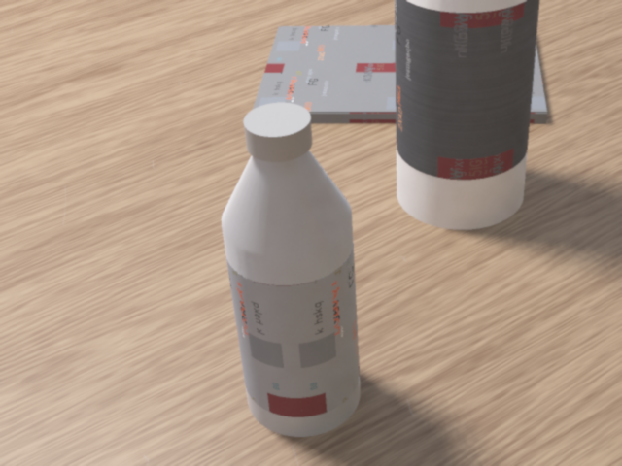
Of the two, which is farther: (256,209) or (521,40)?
(521,40)

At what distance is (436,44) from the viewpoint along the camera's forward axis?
1.872 ft

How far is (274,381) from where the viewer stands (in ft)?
1.605

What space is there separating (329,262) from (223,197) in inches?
10.16

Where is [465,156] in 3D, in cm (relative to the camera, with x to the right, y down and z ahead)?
(9.7, -4.8, 61.1)

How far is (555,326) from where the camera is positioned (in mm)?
566

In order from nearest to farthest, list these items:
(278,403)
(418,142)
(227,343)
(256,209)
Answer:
(256,209) → (278,403) → (227,343) → (418,142)

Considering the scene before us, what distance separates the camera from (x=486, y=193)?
630mm

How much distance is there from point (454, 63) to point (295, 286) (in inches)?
7.84

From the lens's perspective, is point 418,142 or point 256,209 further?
point 418,142

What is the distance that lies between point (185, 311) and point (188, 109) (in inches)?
10.00

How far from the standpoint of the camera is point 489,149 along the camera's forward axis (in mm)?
610

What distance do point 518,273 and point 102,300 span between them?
0.262 metres

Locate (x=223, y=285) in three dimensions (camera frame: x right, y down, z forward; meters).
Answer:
(-0.056, 0.034, 0.615)

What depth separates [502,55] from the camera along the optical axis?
0.573 metres

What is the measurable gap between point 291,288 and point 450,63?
20.0 cm

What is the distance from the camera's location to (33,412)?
53.8cm

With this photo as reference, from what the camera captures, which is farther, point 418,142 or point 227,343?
point 418,142

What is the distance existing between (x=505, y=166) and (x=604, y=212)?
0.269 feet

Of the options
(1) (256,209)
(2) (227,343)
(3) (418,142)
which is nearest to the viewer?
(1) (256,209)

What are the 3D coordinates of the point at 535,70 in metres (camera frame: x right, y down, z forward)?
(0.184, -0.133, 0.794)

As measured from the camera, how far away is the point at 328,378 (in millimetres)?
490

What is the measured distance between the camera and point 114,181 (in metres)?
0.721
